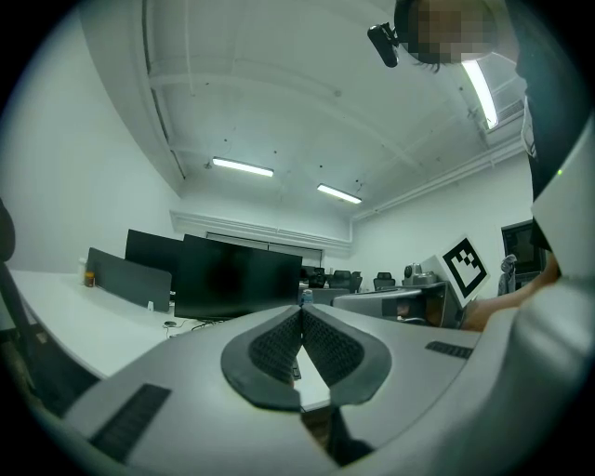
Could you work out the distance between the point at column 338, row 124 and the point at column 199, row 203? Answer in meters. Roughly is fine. 3.9 m
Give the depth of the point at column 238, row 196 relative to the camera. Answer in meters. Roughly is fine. Around 3.7 m.
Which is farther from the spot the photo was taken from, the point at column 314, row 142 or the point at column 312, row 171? I'd go with the point at column 312, row 171.
